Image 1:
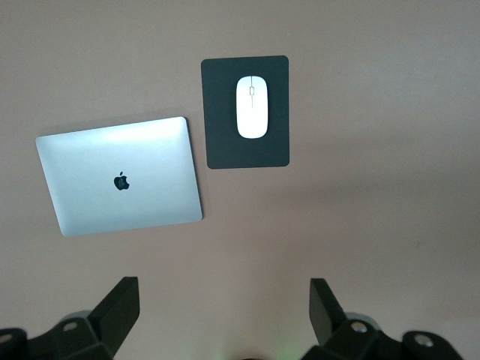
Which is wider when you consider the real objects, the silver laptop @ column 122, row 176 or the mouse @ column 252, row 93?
silver laptop
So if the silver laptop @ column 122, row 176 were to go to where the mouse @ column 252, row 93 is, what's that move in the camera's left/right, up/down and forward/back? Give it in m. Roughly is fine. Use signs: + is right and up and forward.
+0.26, +0.15, -0.05
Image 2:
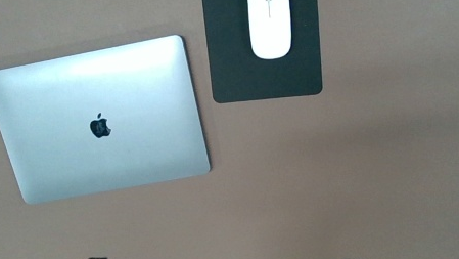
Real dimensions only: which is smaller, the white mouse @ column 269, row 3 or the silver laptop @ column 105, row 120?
white mouse
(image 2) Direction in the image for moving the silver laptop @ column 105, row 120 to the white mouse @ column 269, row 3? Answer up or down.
up
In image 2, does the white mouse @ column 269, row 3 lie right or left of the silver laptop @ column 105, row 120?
right
